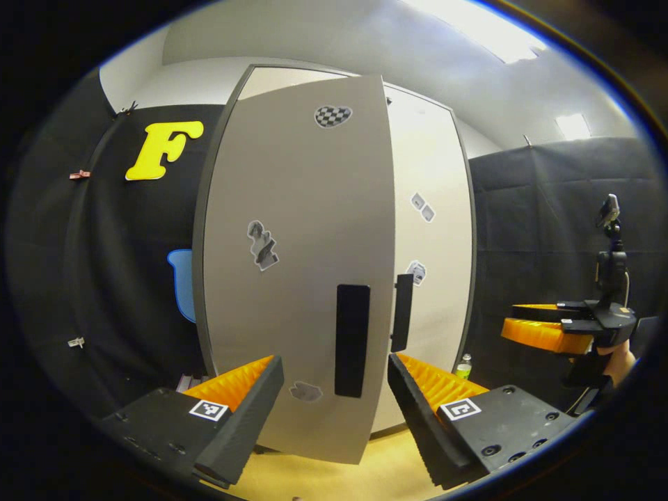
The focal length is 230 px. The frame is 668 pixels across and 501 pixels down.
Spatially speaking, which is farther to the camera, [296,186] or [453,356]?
[453,356]

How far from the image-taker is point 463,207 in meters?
0.42

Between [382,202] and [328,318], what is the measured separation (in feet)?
0.49

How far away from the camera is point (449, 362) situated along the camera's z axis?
39.9 centimetres

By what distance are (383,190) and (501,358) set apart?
1.41 metres

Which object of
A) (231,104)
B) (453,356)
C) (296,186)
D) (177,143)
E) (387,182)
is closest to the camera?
(387,182)

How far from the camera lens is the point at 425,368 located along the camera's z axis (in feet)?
0.37

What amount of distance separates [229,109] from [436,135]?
1.476 feet

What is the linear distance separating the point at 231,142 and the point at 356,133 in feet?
0.66

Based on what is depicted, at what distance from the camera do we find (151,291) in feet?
1.97

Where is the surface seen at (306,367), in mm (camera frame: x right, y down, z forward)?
(-34, 161, 234)

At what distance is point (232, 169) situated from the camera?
28.0 centimetres

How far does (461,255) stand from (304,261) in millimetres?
342

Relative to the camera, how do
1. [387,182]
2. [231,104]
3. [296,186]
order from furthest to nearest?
[231,104] > [296,186] > [387,182]

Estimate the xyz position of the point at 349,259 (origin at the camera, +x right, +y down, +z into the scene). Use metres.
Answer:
(0.016, 0.011, 0.224)

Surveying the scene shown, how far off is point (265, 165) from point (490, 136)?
9.840 feet

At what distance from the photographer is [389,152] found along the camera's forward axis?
21.2 cm

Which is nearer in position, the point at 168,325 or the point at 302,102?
the point at 302,102

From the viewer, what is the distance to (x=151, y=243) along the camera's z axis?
0.60 m

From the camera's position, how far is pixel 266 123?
0.885 ft

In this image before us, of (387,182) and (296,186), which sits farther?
(296,186)

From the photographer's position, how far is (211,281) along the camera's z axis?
0.917 feet

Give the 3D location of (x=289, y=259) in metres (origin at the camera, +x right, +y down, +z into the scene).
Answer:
(-0.049, 0.011, 0.245)
